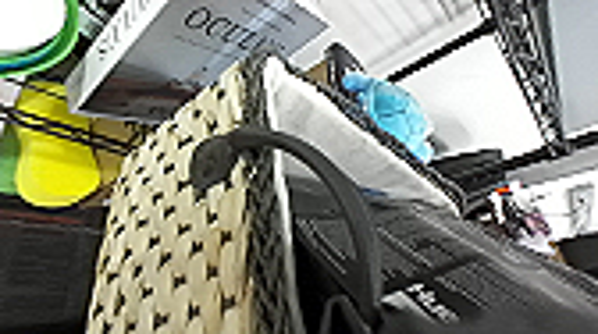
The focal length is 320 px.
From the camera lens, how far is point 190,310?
0.154 metres

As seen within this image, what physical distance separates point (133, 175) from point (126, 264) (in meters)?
0.064

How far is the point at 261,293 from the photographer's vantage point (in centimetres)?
13.9

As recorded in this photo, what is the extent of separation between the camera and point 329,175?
125 mm

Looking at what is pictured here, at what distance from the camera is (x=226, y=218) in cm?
15.8

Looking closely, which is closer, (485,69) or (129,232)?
(129,232)

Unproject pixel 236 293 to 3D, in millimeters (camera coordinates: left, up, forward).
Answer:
(26, -52, 142)

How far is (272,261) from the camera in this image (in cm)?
14.3

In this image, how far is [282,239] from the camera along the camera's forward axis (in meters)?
0.145

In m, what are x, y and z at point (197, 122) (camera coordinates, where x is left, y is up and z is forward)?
(0.063, 0.034, 0.205)

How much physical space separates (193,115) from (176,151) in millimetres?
26

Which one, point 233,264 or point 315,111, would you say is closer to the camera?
point 233,264

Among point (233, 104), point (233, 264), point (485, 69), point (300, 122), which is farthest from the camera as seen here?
point (485, 69)

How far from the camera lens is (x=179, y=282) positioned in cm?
16.4

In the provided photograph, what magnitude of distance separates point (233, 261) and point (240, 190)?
0.111ft

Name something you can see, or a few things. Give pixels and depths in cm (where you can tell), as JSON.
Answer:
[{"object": "basket", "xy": [183, 254], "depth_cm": 16.9}, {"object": "book", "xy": [197, 44]}, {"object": "blue toy", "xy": [393, 108]}]

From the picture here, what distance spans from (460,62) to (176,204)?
117.2 cm

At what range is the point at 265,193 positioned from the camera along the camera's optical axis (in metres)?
0.154
